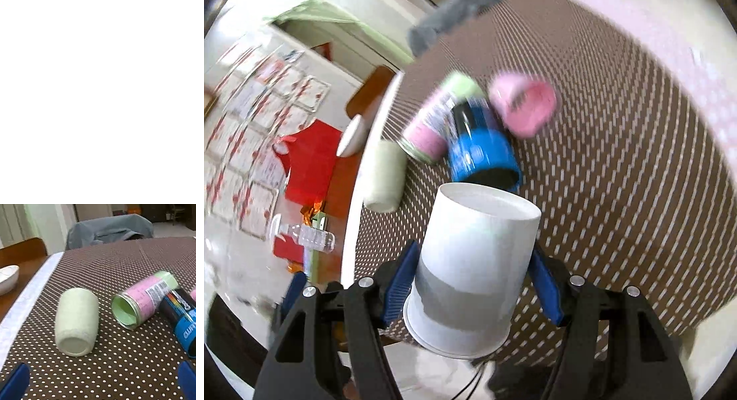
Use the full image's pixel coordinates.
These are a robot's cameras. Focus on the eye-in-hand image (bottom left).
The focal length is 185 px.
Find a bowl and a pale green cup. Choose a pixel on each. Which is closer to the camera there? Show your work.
Bowl: pixel (0, 285), depth ≈ 53.5 cm
Pale green cup: pixel (76, 326), depth ≈ 27.2 cm
Comparison: 27.2 < 53.5
Closer to the camera: pale green cup
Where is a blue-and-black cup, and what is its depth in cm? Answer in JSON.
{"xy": [194, 326], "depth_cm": 23.1}
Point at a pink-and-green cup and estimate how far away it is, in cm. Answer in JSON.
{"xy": [143, 302], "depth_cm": 29.8}
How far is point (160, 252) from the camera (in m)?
0.61
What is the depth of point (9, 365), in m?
0.30
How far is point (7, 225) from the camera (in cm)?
195.1
